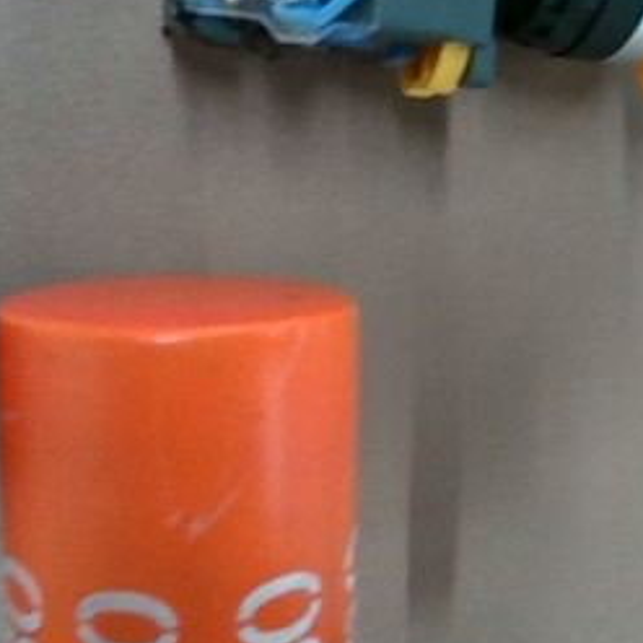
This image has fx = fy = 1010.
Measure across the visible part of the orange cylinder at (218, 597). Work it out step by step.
Real span: about 4.2 cm
Edges: (9, 597), (351, 597)
Span in pixels = 351 - 9 = 342 px
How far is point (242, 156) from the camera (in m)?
0.148
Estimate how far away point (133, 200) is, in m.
0.146
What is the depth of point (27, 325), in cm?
11.4
